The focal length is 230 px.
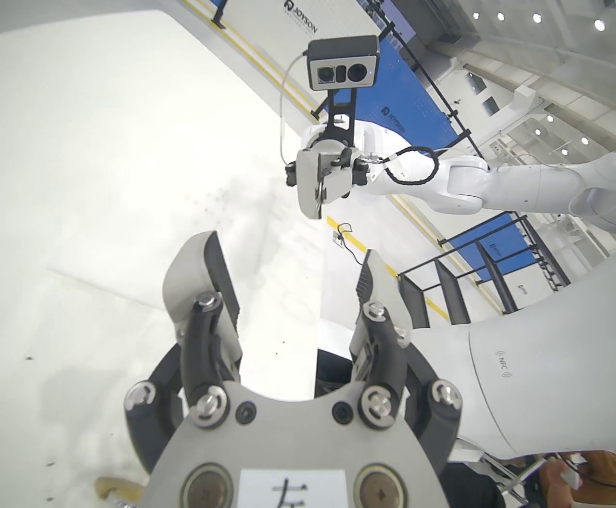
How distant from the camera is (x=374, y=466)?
0.053m

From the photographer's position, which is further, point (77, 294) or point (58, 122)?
point (58, 122)

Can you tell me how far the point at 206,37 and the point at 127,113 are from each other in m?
2.553

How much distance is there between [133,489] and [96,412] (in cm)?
6.7

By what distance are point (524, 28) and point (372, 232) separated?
16.641 feet

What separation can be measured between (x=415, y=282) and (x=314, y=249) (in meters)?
2.509

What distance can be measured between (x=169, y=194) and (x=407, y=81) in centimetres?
318.1

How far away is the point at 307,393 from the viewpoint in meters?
0.325

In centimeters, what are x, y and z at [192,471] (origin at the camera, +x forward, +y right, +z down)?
(5.0, -2.5, 5.0)

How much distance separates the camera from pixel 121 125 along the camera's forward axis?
0.981 feet

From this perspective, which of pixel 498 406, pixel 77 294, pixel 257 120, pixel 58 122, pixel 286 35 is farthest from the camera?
pixel 286 35

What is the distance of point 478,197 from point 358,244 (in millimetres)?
1777

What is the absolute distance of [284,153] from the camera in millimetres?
579

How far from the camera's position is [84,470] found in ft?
0.502

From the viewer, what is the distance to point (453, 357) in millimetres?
374

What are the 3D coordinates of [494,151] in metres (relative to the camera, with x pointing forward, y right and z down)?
(4.263, 3.806, -2.021)

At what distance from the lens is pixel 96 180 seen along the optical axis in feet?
0.817

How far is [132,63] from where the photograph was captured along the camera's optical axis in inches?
14.17

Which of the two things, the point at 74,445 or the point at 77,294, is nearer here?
the point at 74,445

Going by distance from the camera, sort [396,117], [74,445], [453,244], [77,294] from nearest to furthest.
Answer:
[74,445] < [77,294] < [396,117] < [453,244]

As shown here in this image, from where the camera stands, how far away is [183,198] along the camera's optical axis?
31.7 cm

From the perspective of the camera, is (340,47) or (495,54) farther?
(495,54)

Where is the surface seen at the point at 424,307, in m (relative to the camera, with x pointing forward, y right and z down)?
(2.296, 1.261, 0.529)
